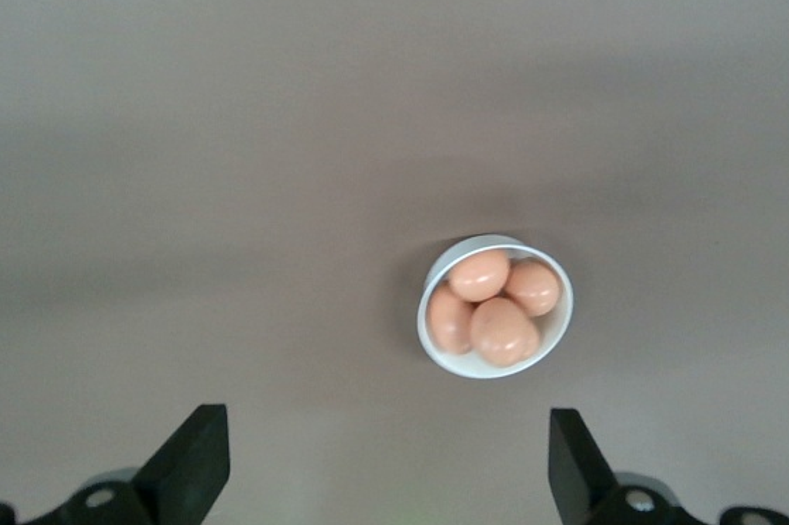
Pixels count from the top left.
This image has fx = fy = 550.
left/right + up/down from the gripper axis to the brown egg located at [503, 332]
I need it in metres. Right 0.07 metres; down 0.05 metres.
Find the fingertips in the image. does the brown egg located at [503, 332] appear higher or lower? Higher.
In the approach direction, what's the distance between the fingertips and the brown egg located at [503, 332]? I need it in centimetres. 23 centimetres.
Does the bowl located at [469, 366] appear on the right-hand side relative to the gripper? Yes.
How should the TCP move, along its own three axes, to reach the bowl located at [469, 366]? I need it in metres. Right 0.04 metres; down 0.09 metres; forward 0.26 metres.
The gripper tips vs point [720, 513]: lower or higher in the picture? Higher.
